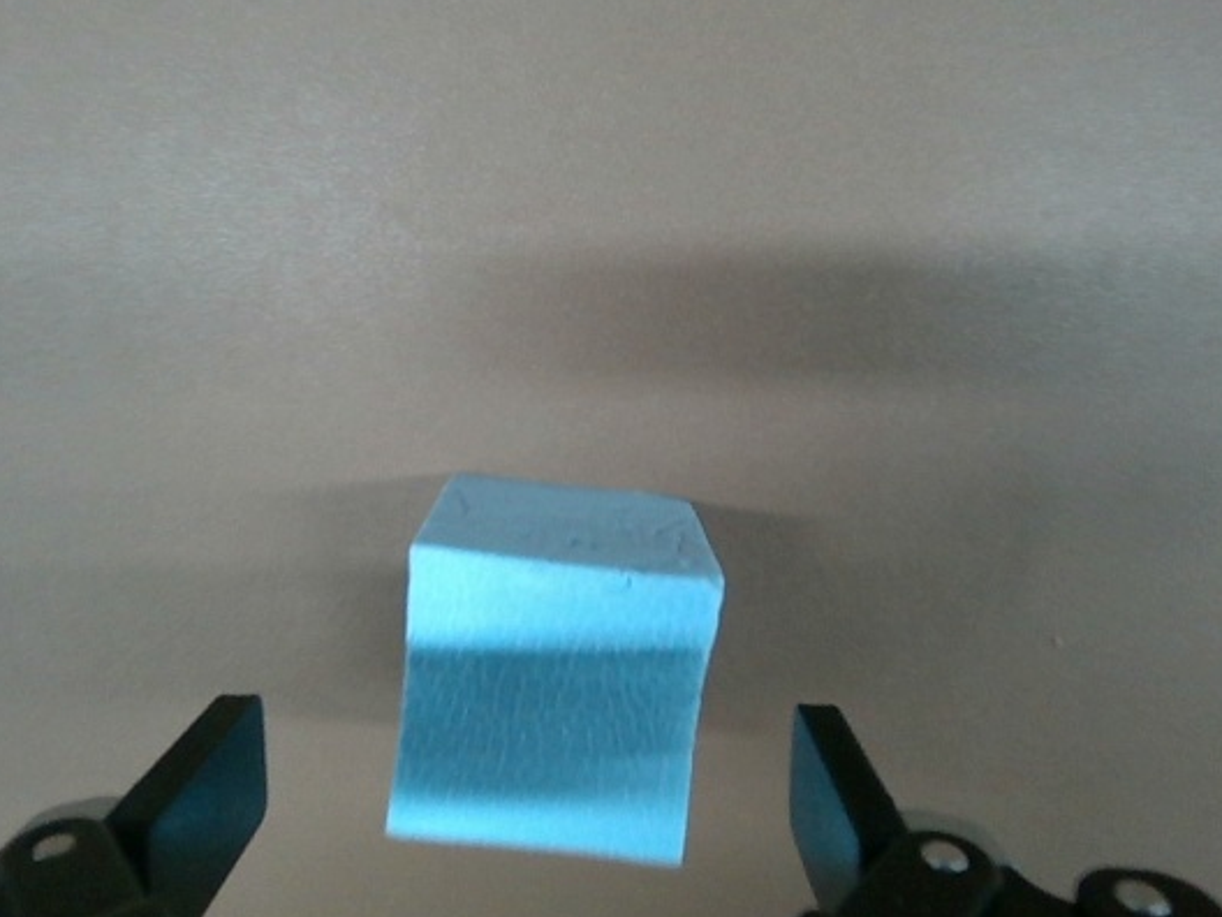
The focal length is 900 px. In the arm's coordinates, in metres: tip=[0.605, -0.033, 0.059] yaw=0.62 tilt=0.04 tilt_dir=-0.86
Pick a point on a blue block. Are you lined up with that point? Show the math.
Blue block: pixel (558, 695)
Where the gripper would land: (529, 753)
Offset right in the picture ≈ 0.005 m
Offset up in the picture ≈ 0.011 m
Picture right, in the arm's axes = (cos(yaw), sin(yaw)) = (cos(0.62), sin(0.62)) = (0.814, 0.581)
Picture up, in the arm's axes = (-sin(yaw), cos(yaw)) = (-0.581, 0.814)
Move = offset right * picture right + offset up * picture up = 0.005 * (0.814, 0.581) + 0.011 * (-0.581, 0.814) = (-0.002, 0.012) m
Target = tip + move = (0.605, -0.033) + (-0.002, 0.012) = (0.603, -0.021) m
Distance to move = sqrt((-0.002)^2 + 0.012^2) = 0.012 m
Lined up (within 0.02 m)? 0.012 < 0.02, so yes
